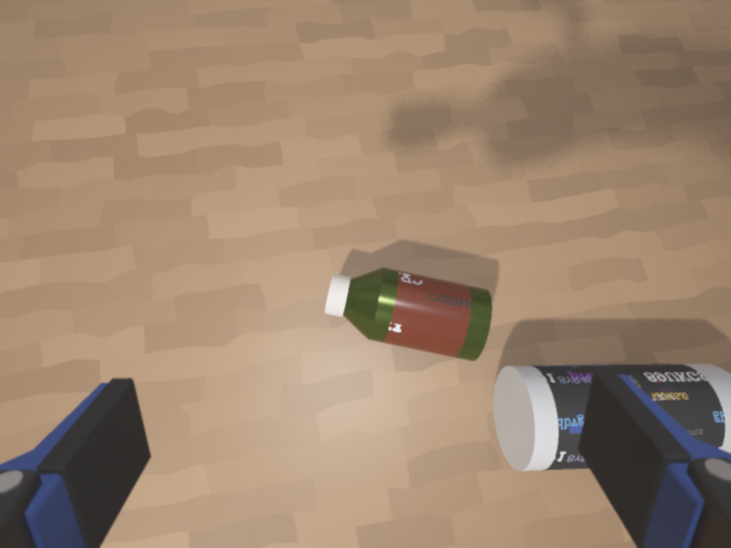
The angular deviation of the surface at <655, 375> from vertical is 44°.
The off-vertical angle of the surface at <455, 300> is 75°.
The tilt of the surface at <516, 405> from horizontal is 90°.
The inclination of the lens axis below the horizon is 72°.
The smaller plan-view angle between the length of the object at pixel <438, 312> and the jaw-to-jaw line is 12°.
